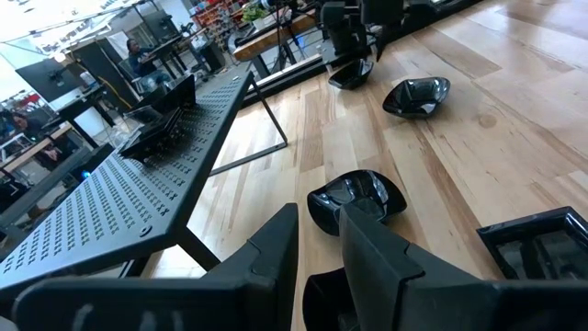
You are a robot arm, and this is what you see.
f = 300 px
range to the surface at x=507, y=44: 43.9 cm
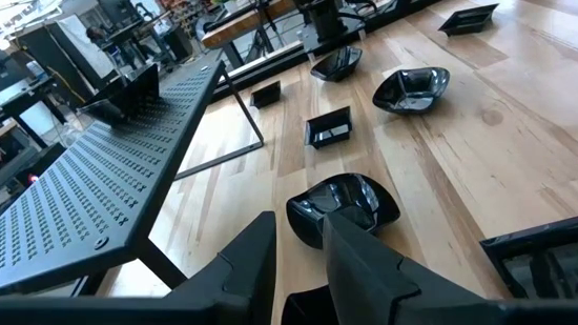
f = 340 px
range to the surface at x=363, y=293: 7.4 cm
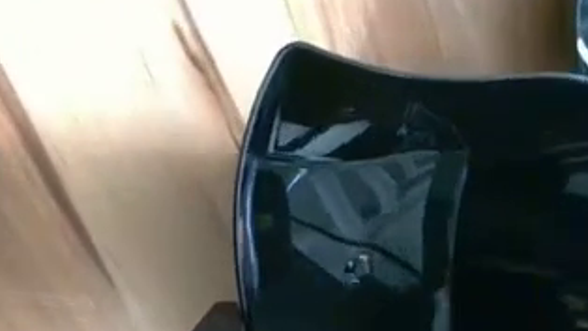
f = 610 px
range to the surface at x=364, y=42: 13.3 cm
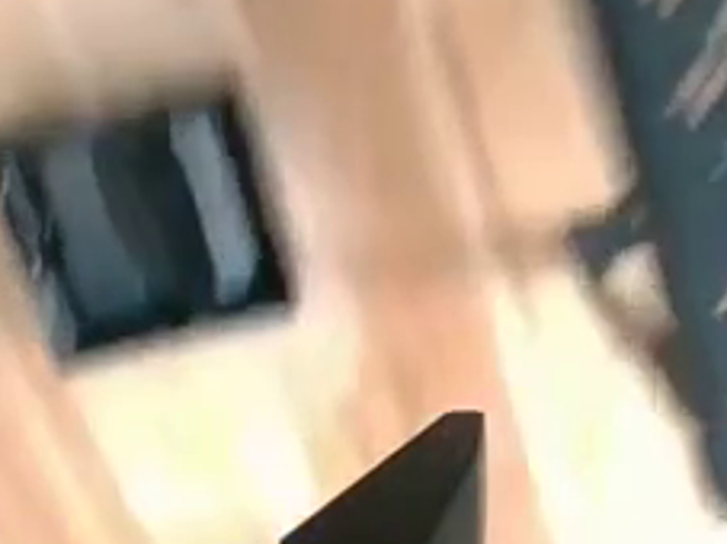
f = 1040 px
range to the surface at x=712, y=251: 13.4 cm
